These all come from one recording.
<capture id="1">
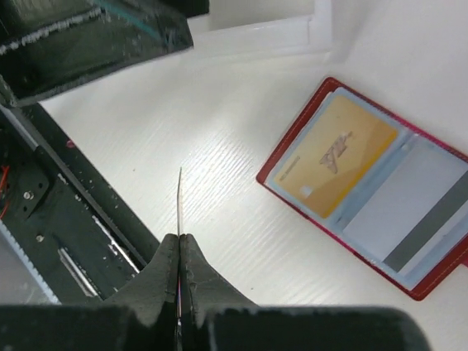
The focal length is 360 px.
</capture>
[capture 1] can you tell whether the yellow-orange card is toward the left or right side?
Right.
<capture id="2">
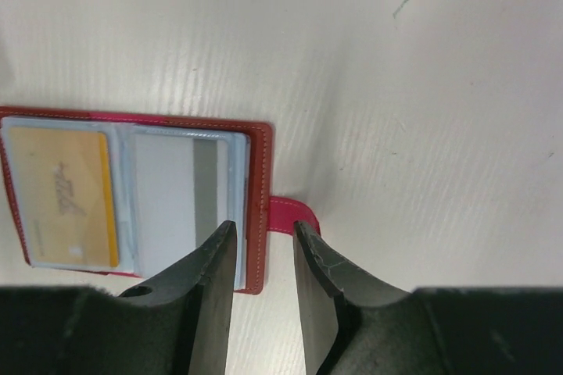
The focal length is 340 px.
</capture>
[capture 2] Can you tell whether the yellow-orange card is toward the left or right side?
Left.
